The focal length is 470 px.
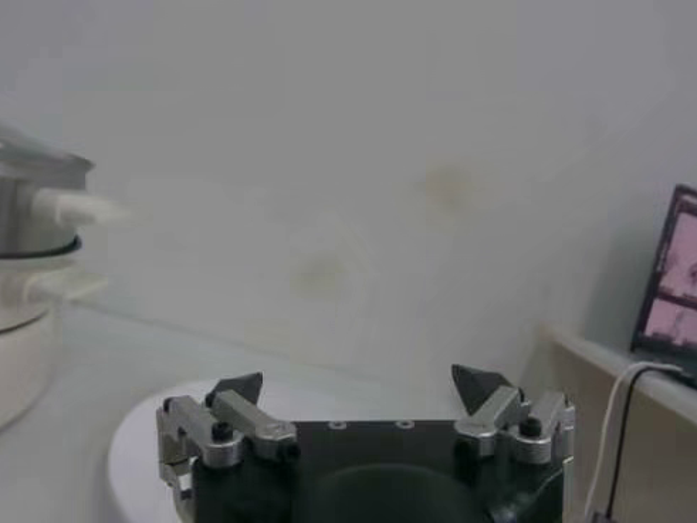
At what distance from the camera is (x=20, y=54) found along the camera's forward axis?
0.641 meters

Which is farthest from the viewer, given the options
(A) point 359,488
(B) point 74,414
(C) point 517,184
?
(C) point 517,184

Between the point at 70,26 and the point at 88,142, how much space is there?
161 mm

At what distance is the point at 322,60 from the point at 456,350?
0.486 metres

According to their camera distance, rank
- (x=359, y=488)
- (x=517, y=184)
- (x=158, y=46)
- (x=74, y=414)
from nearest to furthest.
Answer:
(x=359, y=488), (x=74, y=414), (x=158, y=46), (x=517, y=184)

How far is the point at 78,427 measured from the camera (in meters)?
0.398

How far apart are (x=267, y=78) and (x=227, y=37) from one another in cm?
8.0

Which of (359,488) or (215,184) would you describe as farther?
(215,184)

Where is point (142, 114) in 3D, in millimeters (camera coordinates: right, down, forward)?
(-297, -212, 669)

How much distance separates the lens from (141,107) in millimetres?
668

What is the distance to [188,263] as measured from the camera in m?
0.695

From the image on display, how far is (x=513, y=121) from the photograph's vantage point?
0.716m

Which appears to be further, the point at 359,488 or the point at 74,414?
the point at 74,414

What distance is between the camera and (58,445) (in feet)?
1.200

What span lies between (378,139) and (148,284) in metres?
0.406

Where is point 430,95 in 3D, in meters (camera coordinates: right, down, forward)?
(0.122, -0.245, 0.700)

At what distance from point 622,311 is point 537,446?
0.733 meters

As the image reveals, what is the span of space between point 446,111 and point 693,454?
1.739 feet

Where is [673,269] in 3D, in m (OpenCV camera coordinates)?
(0.478, 0.011, 0.692)

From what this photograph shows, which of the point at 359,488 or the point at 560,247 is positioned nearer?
the point at 359,488

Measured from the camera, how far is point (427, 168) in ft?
2.336

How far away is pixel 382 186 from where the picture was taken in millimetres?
709

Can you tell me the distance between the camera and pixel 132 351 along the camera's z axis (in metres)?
0.577
